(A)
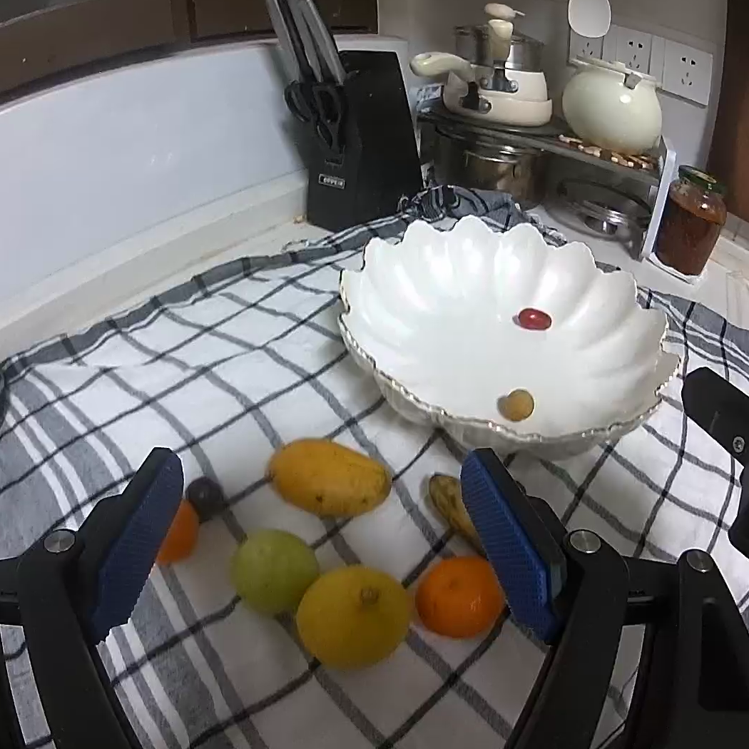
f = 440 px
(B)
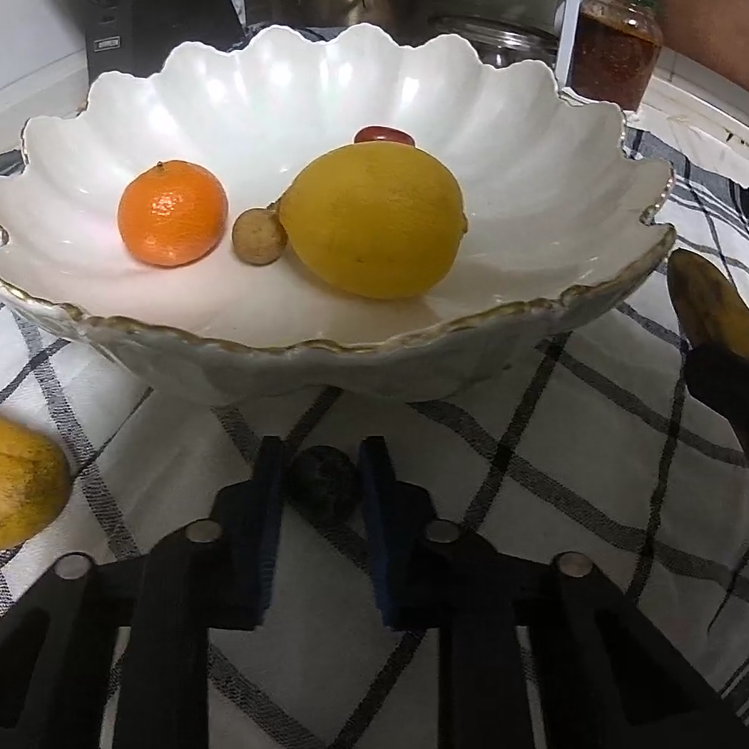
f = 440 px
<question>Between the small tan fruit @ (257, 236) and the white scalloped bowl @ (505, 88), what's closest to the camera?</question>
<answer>Of the small tan fruit @ (257, 236) and the white scalloped bowl @ (505, 88), nearest the camera position is the small tan fruit.</answer>
